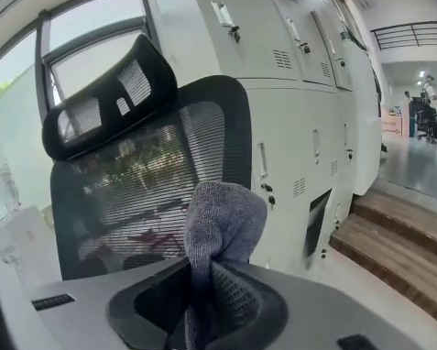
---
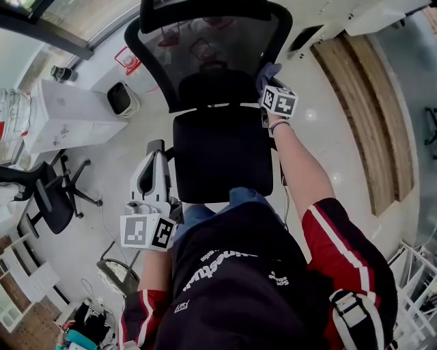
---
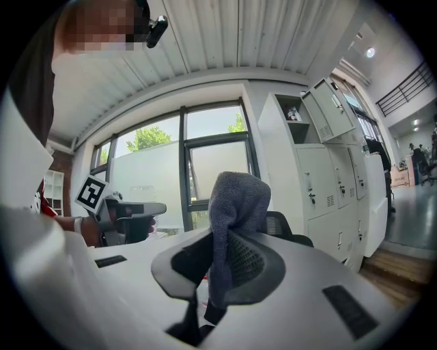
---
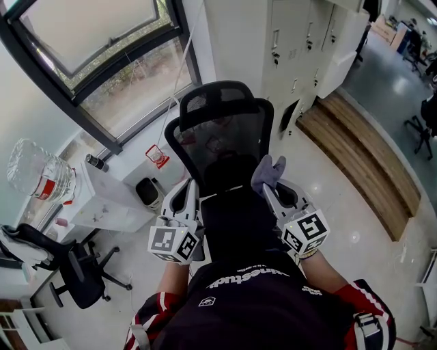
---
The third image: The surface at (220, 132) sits 1516 millimeters from the camera.
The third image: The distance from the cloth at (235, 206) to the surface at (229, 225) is 19 millimeters.
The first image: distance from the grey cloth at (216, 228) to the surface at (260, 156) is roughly 347 millimeters
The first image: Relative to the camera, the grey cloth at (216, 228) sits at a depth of 96 millimeters.
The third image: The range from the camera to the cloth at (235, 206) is 97 millimeters.
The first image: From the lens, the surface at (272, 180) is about 443 millimeters away.
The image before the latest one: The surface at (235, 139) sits 1400 millimeters from the camera.
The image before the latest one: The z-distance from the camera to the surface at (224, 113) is 1579 millimeters.
